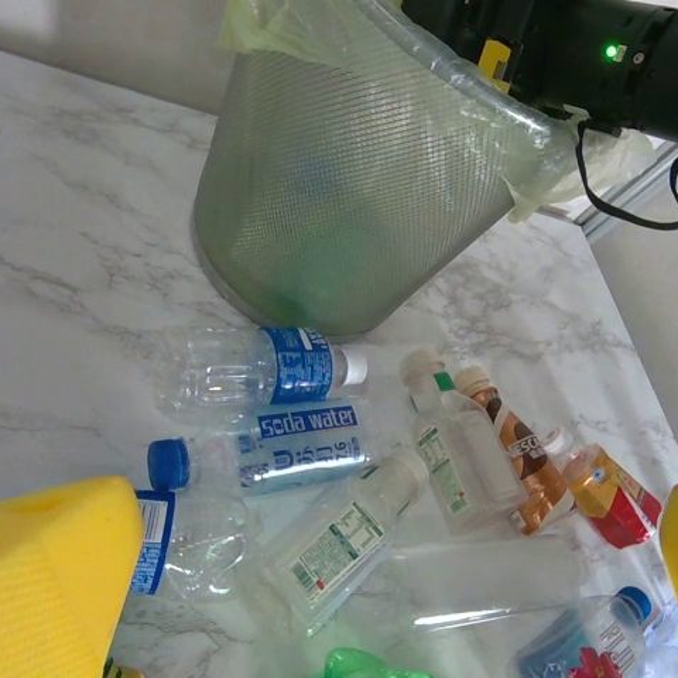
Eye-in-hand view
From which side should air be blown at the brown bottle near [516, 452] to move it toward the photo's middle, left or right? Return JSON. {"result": "right"}
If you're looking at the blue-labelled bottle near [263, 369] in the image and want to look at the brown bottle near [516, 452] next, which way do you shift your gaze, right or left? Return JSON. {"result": "right"}
